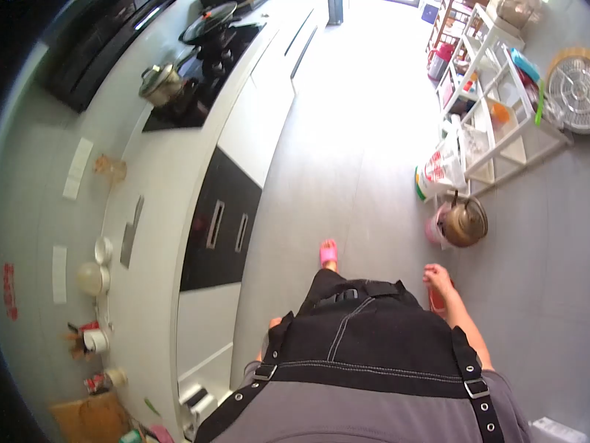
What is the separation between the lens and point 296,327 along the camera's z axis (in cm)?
28.5

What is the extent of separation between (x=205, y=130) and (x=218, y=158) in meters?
0.21

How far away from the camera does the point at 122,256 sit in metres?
0.77

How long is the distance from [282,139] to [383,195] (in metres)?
0.80

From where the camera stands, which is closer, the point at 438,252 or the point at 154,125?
the point at 154,125

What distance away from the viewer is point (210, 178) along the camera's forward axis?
3.305 ft

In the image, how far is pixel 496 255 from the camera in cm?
86.7

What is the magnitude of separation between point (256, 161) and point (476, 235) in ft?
4.38

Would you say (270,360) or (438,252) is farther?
(438,252)

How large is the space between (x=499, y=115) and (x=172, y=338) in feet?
5.64

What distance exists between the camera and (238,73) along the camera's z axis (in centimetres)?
81.2

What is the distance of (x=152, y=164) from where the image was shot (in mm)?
788

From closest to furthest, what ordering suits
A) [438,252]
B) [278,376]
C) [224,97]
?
[278,376], [224,97], [438,252]

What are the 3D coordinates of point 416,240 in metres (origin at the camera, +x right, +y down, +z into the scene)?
(0.787, 0.121, 1.327)

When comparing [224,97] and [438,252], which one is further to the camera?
[438,252]

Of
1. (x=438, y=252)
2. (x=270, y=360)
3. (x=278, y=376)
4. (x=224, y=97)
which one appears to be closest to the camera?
(x=278, y=376)

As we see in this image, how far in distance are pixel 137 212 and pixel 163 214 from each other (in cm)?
16.6

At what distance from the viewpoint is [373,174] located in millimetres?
1424

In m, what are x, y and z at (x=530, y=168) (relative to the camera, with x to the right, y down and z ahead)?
(1.073, -0.276, 0.597)

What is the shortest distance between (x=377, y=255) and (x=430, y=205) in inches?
19.90

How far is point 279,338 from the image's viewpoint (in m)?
0.27

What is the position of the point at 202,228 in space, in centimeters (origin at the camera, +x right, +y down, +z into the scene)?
(-51.7, 3.4, 119.4)

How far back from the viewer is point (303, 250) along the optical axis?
1.39 meters
